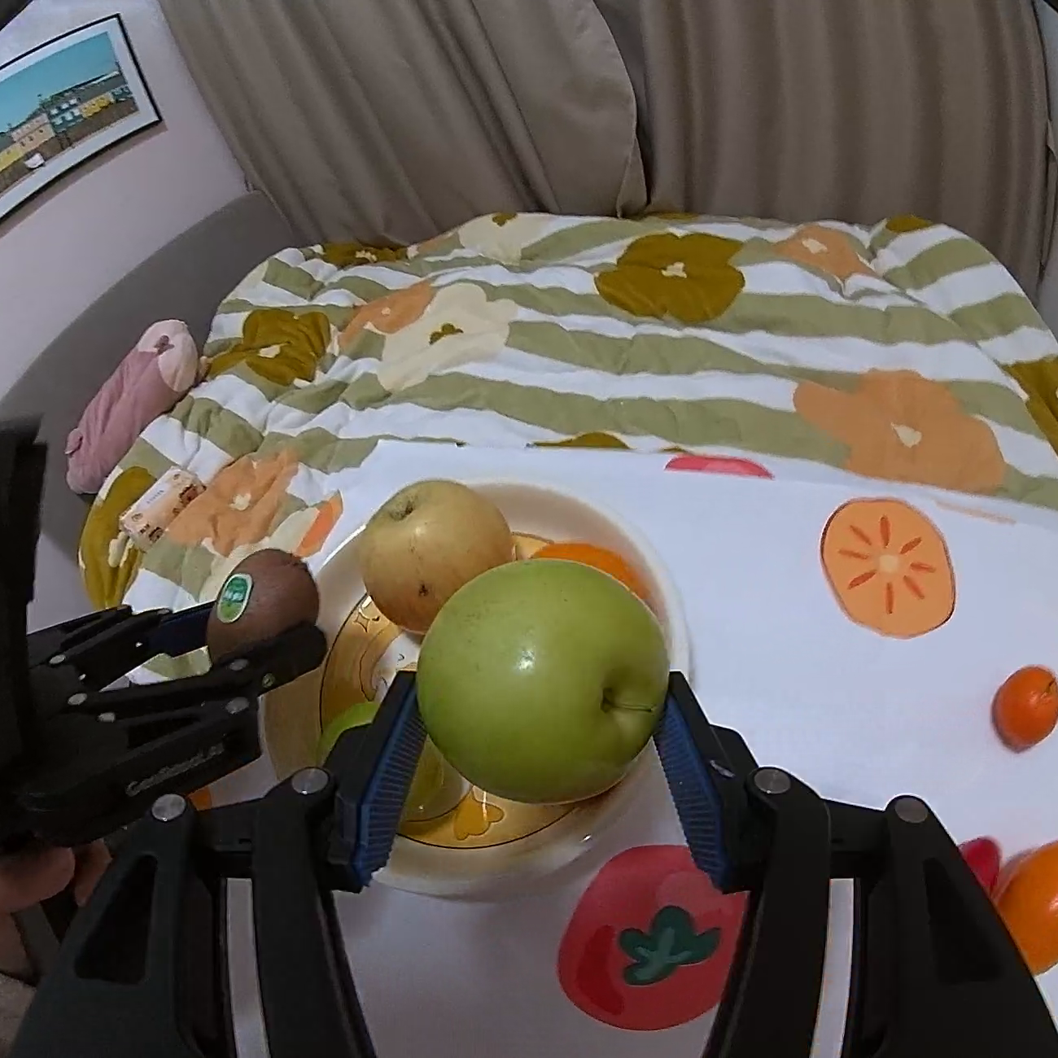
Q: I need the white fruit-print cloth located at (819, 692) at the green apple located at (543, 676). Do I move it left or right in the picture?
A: Left
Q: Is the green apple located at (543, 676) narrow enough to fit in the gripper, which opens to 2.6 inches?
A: Yep
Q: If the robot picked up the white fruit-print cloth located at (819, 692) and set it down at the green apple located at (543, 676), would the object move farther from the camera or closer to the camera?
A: Closer
